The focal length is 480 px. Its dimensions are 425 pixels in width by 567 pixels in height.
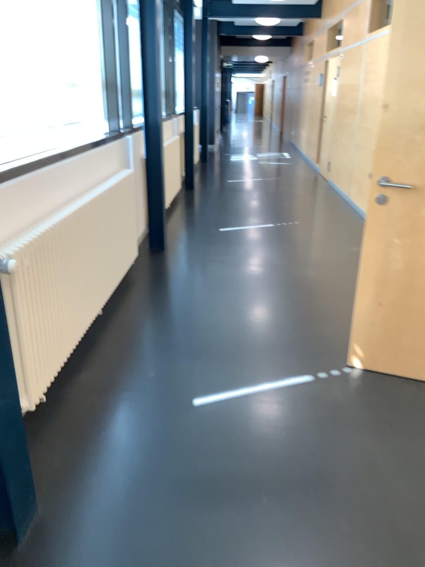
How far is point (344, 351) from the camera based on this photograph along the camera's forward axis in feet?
9.47

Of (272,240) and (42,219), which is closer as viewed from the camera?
(42,219)

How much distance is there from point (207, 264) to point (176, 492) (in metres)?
2.62

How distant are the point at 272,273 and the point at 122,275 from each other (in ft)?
4.11

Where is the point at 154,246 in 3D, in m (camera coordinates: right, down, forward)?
(-0.56, -0.36, 4.61)

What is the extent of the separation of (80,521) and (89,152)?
2.21 meters

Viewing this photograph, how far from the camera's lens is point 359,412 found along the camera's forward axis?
2336 millimetres

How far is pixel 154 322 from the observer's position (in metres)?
3.21

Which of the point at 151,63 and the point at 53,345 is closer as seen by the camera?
the point at 53,345

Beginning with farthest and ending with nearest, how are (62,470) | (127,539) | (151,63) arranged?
(151,63) > (62,470) > (127,539)

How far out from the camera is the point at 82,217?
274cm

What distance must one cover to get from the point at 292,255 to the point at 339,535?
3.03 meters

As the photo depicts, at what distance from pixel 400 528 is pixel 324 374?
3.31 ft

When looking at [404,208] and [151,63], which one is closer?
[404,208]

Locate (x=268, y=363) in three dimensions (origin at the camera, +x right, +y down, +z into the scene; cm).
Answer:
(32, 46, 276)

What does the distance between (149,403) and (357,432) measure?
0.99 metres

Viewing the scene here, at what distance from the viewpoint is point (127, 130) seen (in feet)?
13.4

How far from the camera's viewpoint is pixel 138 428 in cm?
220

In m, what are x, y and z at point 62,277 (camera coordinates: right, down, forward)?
(-0.77, -0.03, 2.44)

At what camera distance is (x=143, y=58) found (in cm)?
404

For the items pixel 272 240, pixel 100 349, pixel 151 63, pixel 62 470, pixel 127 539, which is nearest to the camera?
pixel 127 539

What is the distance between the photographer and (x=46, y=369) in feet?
7.54

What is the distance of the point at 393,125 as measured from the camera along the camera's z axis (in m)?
2.26
